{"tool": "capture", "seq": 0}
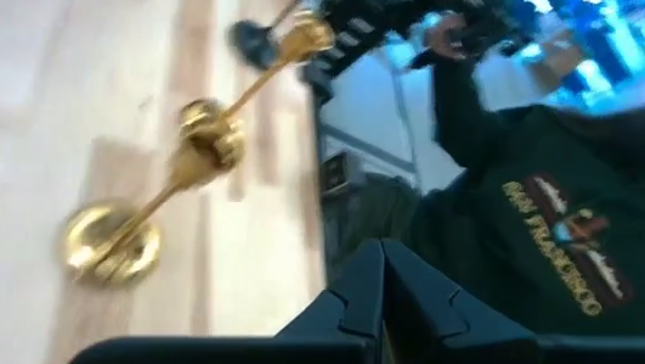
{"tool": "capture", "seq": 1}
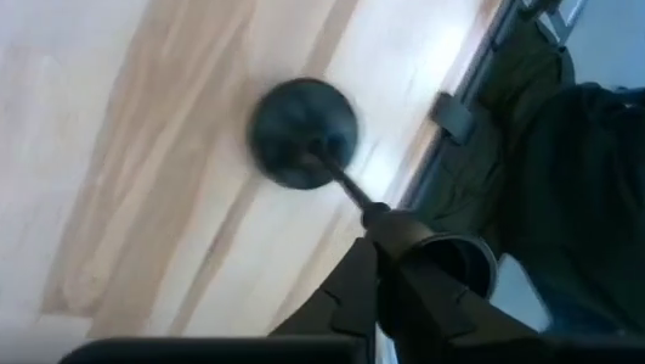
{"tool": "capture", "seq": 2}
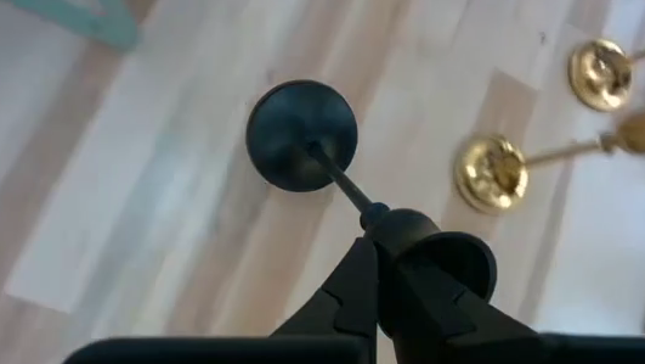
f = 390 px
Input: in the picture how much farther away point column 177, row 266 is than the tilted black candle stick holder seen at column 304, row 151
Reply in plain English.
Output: From the viewpoint, point column 177, row 266 is farther than the tilted black candle stick holder seen at column 304, row 151 by approximately 0.114 m.
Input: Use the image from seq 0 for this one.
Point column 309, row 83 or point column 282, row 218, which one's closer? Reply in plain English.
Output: Of the two, point column 282, row 218 and point column 309, row 83, the one nearest the camera is point column 282, row 218.
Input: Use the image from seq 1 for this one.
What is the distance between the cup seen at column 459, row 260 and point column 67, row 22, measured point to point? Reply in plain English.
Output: Between the cup seen at column 459, row 260 and point column 67, row 22, the distance is 0.204 m.
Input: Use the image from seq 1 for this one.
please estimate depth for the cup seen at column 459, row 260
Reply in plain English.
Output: Looking through the camera, the cup seen at column 459, row 260 is about 0.097 m away.
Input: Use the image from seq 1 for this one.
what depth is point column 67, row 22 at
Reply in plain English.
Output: The z-distance from the camera to point column 67, row 22 is 0.192 m.
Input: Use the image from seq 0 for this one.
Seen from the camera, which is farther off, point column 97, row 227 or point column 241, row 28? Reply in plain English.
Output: Comparing how far point column 97, row 227 and point column 241, row 28 are from the camera, the farther is point column 241, row 28.
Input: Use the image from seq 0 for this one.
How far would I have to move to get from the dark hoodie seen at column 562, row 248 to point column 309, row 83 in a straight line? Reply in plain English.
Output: The dark hoodie seen at column 562, row 248 and point column 309, row 83 sit about 0.426 m from each other.
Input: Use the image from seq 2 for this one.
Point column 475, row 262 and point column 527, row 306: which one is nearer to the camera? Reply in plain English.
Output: Checking point column 475, row 262 against point column 527, row 306, the one with less depth is point column 475, row 262.
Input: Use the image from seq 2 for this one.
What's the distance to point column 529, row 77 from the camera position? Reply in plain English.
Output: Point column 529, row 77 appears at a camera distance of 0.347 m.
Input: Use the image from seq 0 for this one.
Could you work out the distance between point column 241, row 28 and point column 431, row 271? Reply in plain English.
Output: The distance separating point column 241, row 28 and point column 431, row 271 is roughly 0.479 m.
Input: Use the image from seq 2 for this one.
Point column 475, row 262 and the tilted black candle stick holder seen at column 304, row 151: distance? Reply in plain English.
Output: From point column 475, row 262 to the tilted black candle stick holder seen at column 304, row 151 it is 0.099 m.
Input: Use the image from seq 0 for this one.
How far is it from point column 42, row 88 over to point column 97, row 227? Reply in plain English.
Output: The actual distance between point column 42, row 88 and point column 97, row 227 is close to 0.121 m.
